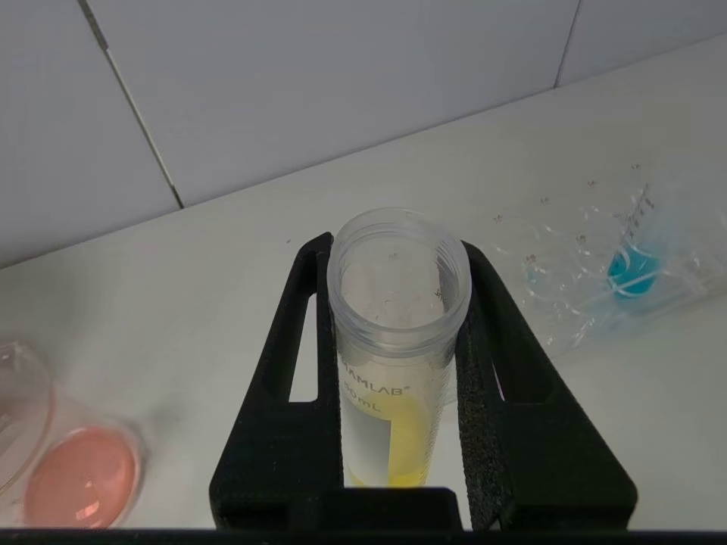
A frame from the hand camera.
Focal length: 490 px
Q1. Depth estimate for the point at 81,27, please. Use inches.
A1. The point at 81,27 sits about 12.0 inches away.

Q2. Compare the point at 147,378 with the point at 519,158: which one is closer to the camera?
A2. The point at 147,378.

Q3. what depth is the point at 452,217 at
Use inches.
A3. Somewhere near 16.5 inches.

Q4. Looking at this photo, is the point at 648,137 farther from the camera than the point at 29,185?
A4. yes

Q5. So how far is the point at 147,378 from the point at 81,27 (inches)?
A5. 9.4 inches

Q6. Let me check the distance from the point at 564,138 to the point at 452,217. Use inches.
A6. Roughly 6.0 inches in a straight line.

